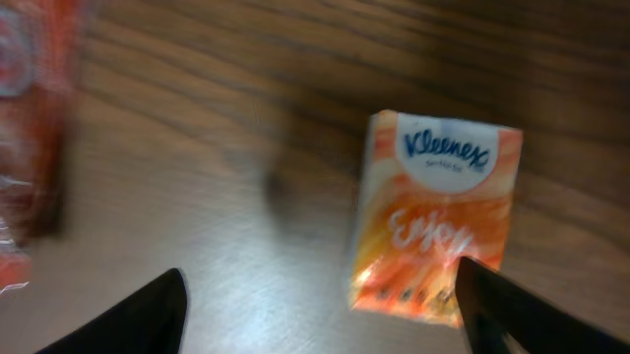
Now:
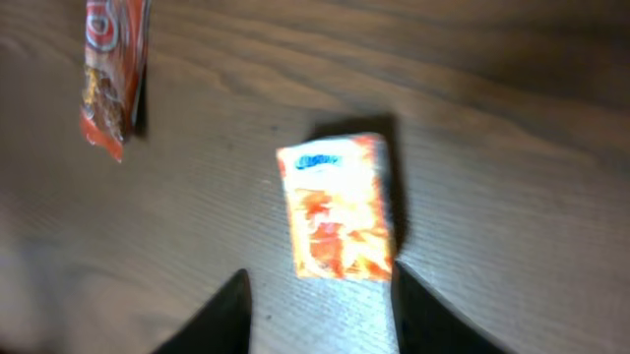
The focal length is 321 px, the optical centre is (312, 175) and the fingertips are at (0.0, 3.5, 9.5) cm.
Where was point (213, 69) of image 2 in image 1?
[206, 140]
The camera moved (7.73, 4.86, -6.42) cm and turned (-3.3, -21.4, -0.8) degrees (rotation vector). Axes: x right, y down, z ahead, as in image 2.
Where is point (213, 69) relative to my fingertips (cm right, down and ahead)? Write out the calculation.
In image 1: (206, 140)
Lens distortion: small
Corrected for the turn = (206, 140) rotated by (3.3, 21.4, 0.8) degrees = (330, 123)
Shift in x = 330 - 213 = 117 px
Pixels from centre = 330 - 312 = 18 px
Depth = (focal length × move right - pixels from centre × move ahead) / shift = (321 × 7.73 - 18 × (-6.42)) / 117 = (2481.33 - (-115.56)) / 117 = 2596.89 / 117 = 22.2 cm
Right of the camera = (x - centre x) × depth / focal length = (213 - 312) × 22.2 / 321 = -6.8 cm
Down from the camera = (y - centre y) × depth / focal length = (69 - 175) × 22.2 / 321 = -7.3 cm
Offset = (right, down, depth) - fingertips = (-6.8, -7.3, 22.2) - (0.0, 3.5, 9.5) = (-6.8, -10.8, 12.7) cm
Between the fingers? no
